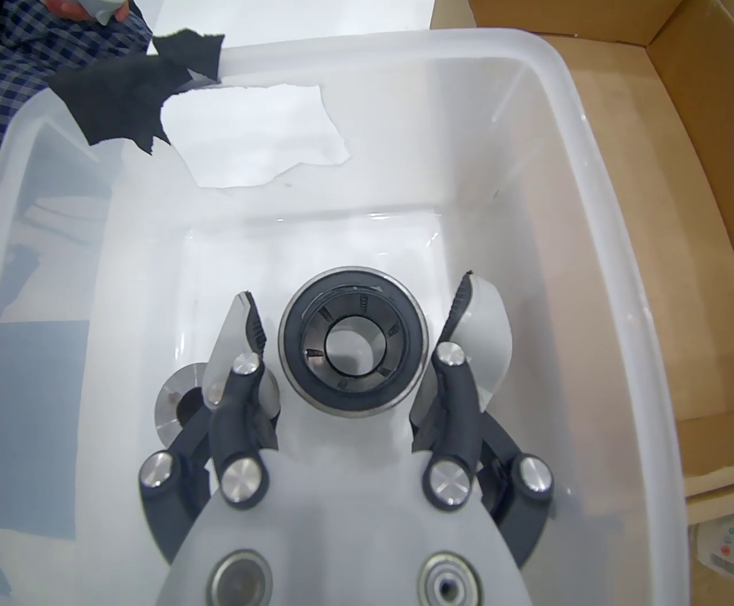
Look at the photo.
The bearing near (298, 349) measures 0.05 m across.
Straight-line distance, the bearing near (298, 349) to the metal disc near (172, 401): 0.06 m.
